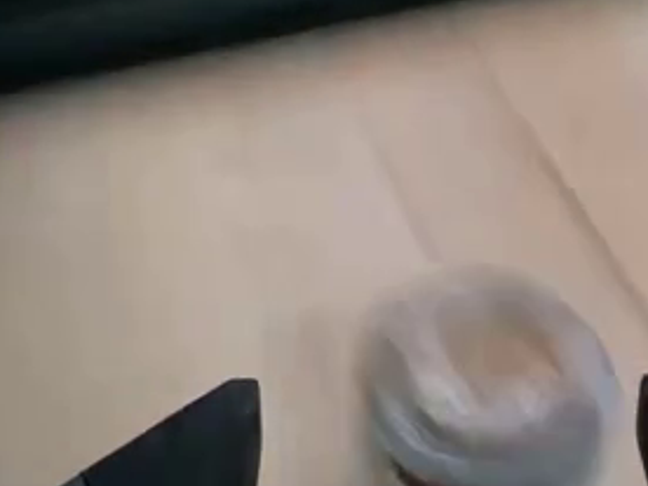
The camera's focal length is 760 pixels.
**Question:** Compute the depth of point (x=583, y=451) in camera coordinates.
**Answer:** 0.107 meters

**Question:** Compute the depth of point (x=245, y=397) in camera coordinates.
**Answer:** 0.097 meters

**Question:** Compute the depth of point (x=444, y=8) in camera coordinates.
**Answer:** 0.283 meters

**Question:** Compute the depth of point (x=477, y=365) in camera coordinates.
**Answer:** 0.110 meters

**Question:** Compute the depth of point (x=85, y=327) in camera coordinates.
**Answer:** 0.194 meters

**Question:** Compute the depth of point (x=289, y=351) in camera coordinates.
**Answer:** 0.184 meters

